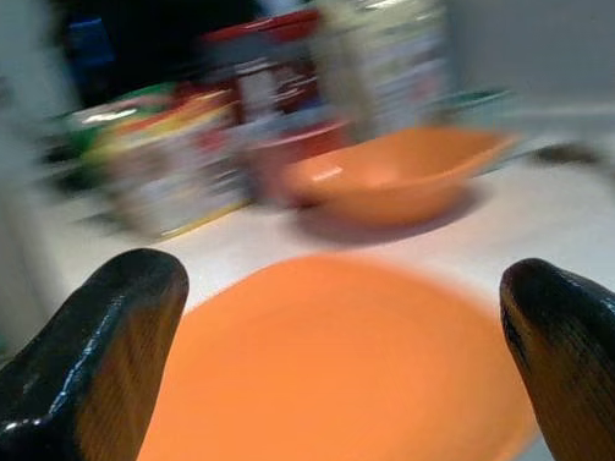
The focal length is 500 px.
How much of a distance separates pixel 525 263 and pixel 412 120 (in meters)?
0.564

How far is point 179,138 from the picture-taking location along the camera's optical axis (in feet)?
1.848

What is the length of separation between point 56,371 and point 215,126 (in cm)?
55.3

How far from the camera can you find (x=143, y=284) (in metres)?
0.081

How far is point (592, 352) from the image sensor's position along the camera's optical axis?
0.231 feet

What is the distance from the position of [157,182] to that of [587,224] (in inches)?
16.75

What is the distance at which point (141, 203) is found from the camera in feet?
1.813

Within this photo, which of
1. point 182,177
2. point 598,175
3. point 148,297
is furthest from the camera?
point 182,177

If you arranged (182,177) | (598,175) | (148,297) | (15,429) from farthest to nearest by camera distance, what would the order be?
(182,177)
(598,175)
(148,297)
(15,429)

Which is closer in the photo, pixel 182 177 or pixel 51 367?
pixel 51 367

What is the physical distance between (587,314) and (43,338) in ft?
0.256

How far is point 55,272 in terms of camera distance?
1.817 feet

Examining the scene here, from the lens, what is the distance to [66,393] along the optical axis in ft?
0.193

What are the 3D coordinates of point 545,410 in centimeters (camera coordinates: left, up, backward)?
(-4.1, -3.1, -8.4)

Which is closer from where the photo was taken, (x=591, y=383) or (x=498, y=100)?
(x=591, y=383)

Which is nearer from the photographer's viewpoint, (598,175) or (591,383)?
(591,383)

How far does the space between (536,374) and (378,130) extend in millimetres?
542

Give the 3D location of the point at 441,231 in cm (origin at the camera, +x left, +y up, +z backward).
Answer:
(-11.4, -0.1, -42.0)

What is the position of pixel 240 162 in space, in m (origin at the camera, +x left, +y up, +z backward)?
(0.084, 0.085, -0.616)

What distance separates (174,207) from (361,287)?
311 mm

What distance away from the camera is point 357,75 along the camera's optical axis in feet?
1.956

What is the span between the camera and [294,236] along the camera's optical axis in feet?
1.613

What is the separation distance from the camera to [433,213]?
437 mm
